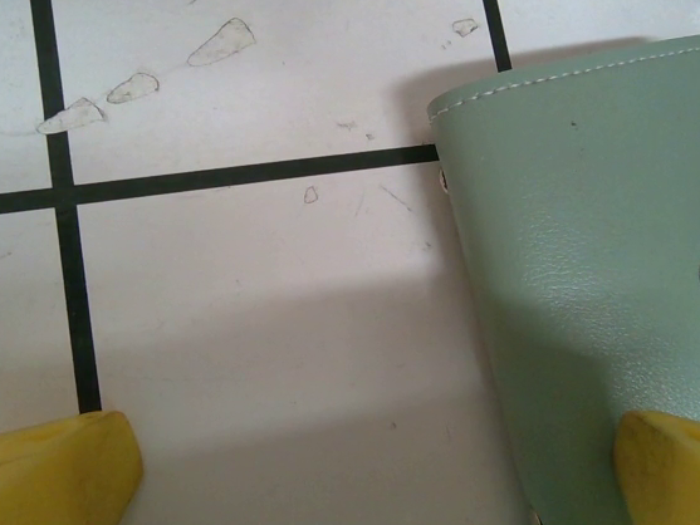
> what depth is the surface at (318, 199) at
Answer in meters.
0.106 meters
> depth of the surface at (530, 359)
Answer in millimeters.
94 millimeters
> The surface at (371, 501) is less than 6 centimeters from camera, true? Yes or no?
no
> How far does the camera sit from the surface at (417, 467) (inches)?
4.1 inches
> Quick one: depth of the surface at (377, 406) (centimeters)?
10.4 centimeters
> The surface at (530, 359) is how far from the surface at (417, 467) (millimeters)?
33 millimeters
